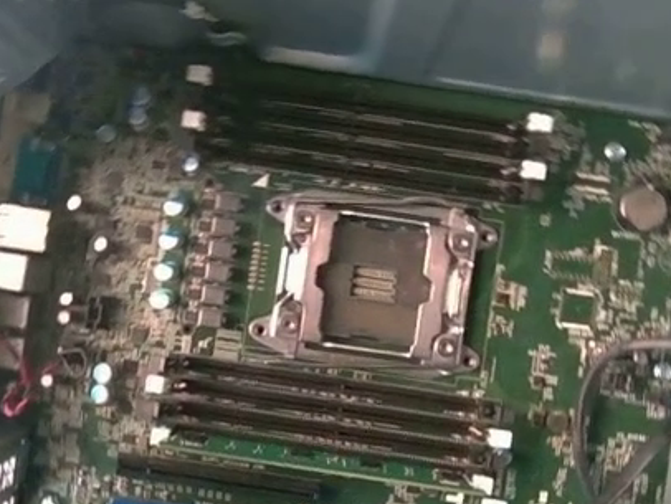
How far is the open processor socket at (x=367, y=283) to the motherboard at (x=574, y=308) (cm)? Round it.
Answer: 9 cm
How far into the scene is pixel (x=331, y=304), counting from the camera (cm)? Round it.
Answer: 29 cm
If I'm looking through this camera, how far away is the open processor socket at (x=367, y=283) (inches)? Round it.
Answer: 12 in
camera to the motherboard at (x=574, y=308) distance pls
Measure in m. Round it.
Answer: 0.30 m
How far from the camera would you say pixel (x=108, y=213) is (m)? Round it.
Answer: 0.30 m
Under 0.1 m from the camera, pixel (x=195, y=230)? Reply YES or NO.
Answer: NO
